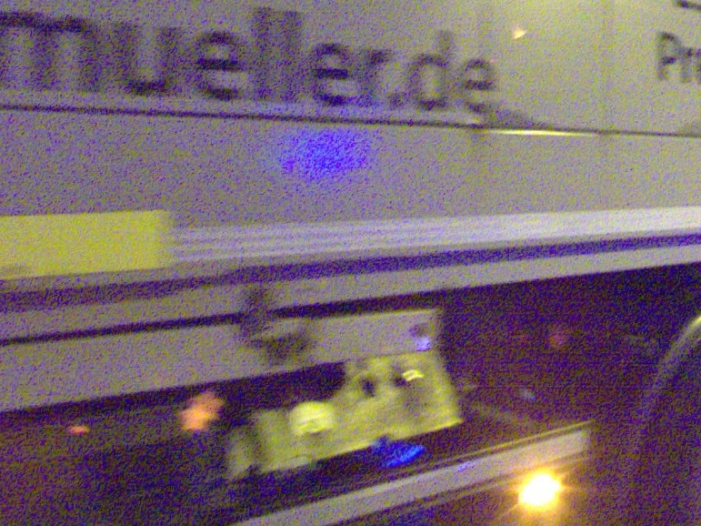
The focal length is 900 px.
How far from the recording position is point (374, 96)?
166 centimetres

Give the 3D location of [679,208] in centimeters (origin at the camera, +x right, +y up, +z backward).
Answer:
(90, 14, -239)

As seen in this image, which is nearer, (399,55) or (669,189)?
(399,55)

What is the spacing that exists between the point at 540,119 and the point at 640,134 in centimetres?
43

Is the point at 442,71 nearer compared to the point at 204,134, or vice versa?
the point at 204,134

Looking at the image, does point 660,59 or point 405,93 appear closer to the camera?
point 405,93

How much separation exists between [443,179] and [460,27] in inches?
12.5

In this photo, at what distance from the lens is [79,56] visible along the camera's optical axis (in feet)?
5.03

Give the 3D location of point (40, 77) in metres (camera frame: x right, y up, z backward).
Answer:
(-0.50, 0.30, -1.56)

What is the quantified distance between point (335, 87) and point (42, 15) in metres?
0.50

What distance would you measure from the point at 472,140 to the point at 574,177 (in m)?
0.30

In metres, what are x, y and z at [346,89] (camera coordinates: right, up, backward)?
(-0.01, 0.32, -1.72)

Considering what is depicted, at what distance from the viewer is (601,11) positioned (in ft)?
6.72

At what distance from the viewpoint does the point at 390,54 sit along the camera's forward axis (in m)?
1.77

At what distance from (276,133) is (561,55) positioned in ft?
2.33

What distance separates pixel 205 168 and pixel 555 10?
0.83m

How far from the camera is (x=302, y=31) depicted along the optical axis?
1.65 meters

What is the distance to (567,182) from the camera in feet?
6.36

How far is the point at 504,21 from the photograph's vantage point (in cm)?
189

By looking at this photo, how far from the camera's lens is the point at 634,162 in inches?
85.9

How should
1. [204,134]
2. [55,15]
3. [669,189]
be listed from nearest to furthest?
[55,15], [204,134], [669,189]

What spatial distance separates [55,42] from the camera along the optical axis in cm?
146

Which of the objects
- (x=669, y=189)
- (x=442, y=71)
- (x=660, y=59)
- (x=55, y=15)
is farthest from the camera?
(x=660, y=59)
